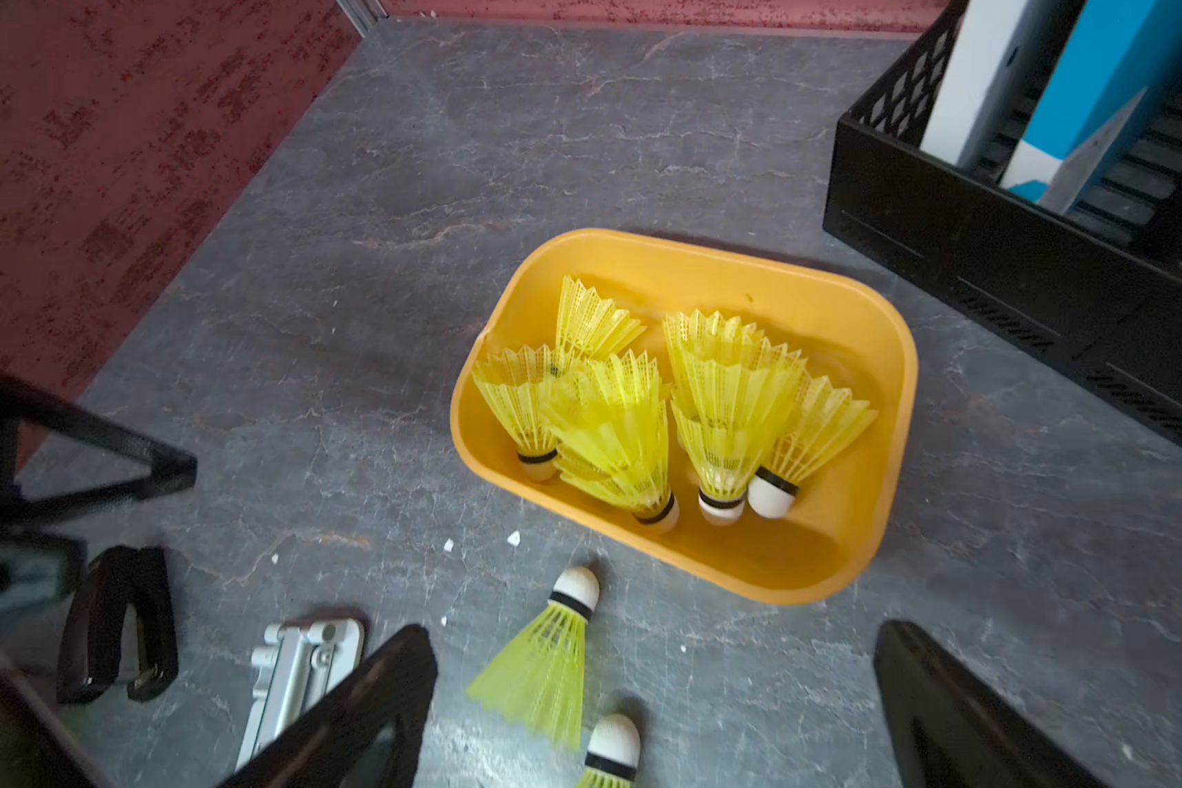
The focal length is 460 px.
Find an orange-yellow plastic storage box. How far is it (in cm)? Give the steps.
Location: (792, 560)
Edges: (497, 304), (896, 482)
Size in the image = √((896 - 497)² + (482 - 304)²) = 437 px
Actual size ≈ 24.5 cm
Depth = focal length · actual size / size in the image = 460 · 24.5 / 437 = 25.8 cm
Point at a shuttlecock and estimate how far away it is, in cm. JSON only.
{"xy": [530, 683], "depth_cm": 23.4}
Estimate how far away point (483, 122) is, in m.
0.487
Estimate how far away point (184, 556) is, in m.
0.363
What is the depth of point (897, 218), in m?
0.285
